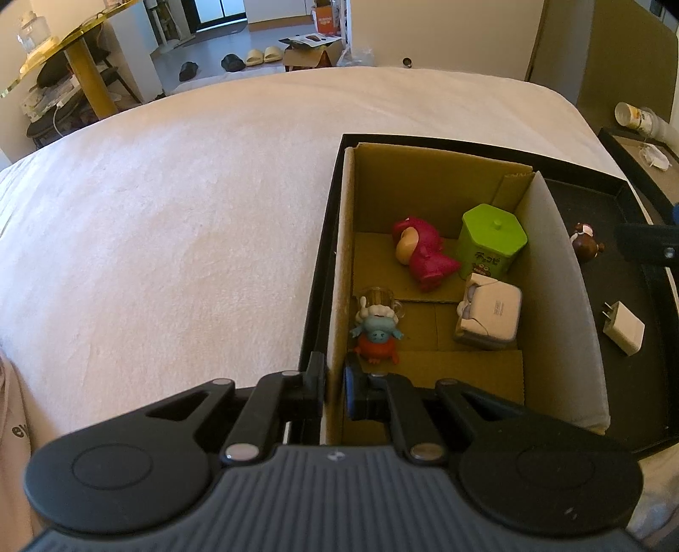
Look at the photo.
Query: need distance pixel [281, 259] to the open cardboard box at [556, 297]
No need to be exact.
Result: 23 cm.
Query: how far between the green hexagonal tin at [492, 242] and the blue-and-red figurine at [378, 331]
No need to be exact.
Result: 11 cm.
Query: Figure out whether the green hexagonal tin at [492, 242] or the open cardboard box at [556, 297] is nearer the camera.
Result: The open cardboard box.
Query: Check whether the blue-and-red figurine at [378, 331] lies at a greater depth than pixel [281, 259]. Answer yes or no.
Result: No.
